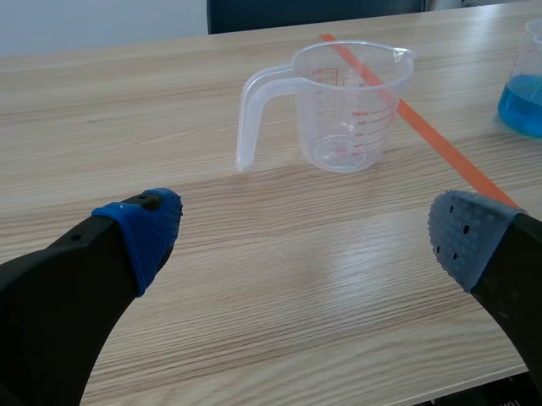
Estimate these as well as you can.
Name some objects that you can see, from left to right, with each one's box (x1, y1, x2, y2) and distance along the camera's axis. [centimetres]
- clear plastic measuring cup: [236, 41, 413, 173], 22.5 cm
- orange tape strip: [321, 34, 518, 207], 29.0 cm

